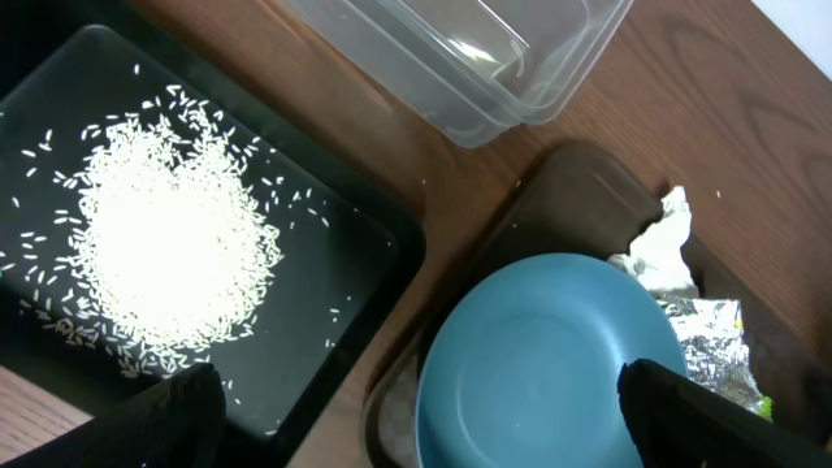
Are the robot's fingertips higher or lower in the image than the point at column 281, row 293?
lower
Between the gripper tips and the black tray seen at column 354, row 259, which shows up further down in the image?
the gripper tips
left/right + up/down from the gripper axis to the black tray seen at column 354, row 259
4.4 cm left and 7.1 cm down
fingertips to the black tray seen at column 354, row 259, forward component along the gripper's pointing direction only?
18.3 cm
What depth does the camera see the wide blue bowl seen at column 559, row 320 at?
32.4 cm
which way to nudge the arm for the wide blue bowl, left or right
right
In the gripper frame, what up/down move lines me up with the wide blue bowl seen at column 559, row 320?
12.9 cm down
